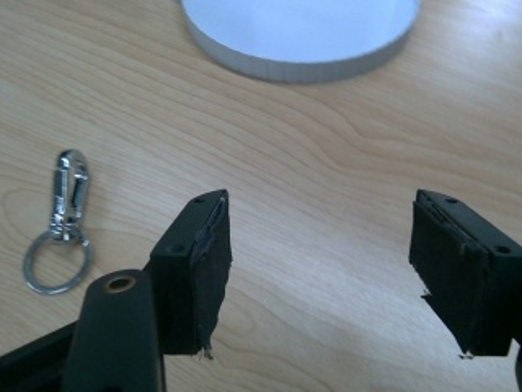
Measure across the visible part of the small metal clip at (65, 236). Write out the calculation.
Actual span ≈ 6.1 cm
Edges: (46, 293), (88, 171)
Span in the image = √((88 − 46)² + (293 − 171)²) = 129 px
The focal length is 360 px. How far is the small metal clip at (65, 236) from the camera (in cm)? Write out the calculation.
Distance from the camera = focal length × actual span / span in the image = 360 × 6.1 / 129 = 17.0 cm
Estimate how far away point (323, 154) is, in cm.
19.5
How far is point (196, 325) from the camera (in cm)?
7.2
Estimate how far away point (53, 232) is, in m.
0.157
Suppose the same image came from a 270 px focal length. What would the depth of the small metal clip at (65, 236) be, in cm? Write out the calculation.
Distance from the camera = focal length × actual span / span in the image = 270 × 6.1 / 129 = 12.8 cm
